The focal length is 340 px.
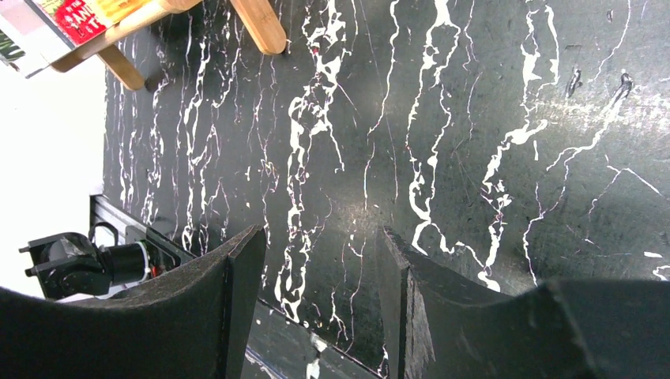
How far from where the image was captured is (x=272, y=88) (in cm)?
34.5

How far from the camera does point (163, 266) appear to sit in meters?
0.528

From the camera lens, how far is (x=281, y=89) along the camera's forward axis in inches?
13.22

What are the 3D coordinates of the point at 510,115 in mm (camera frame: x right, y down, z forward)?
(105, -46, 204)

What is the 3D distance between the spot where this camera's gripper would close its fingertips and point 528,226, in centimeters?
13.2

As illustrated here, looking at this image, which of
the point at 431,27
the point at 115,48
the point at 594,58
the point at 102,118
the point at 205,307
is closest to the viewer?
the point at 205,307

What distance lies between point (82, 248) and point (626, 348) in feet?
1.909

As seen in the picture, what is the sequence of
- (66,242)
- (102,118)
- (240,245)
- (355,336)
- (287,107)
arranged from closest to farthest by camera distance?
(240,245), (355,336), (287,107), (66,242), (102,118)

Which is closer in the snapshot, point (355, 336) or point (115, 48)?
point (355, 336)

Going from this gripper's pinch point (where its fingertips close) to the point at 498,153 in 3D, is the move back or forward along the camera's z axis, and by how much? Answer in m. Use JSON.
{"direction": "forward", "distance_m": 0.061}

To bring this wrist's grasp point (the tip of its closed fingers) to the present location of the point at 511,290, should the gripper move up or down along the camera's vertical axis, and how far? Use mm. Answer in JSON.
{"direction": "down", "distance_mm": 42}

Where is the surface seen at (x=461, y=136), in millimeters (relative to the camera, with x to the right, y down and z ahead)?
(82, -37, 224)

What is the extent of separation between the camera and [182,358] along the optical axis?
6.8 centimetres

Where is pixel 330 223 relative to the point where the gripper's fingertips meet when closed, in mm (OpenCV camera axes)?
(3, 9, 152)

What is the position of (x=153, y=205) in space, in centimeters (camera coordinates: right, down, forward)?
(-29.2, 2.0, 54.7)

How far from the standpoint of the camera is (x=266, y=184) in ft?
1.173

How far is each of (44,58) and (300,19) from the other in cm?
31.5

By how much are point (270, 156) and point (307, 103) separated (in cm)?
7.1

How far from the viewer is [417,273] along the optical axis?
90mm

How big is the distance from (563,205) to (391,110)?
0.423 ft

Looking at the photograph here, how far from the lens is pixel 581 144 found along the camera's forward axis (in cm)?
18.2

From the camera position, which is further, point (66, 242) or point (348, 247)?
point (66, 242)

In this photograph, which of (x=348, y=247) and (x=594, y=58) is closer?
(x=594, y=58)

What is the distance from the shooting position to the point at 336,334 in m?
0.302

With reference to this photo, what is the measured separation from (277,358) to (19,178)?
0.649 metres

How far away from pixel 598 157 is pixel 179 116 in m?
0.473

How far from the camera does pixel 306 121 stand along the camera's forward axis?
316mm
